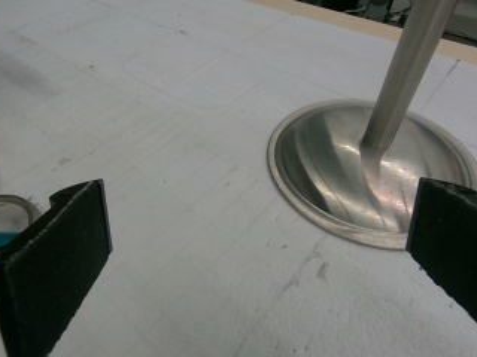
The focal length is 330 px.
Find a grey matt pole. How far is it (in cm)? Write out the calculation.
Location: (395, 89)
Edge pixels: (390, 65), (421, 79)
Size in pixels = √((421 - 390)² + (79 - 65)²) = 34 px
Physical size ≈ 1.9 cm
Depth = focal length · physical size / size in pixels = 330 · 1.9 / 34 = 18.4 cm
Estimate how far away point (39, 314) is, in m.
0.061
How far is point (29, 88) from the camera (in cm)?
32.1
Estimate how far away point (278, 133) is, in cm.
25.5
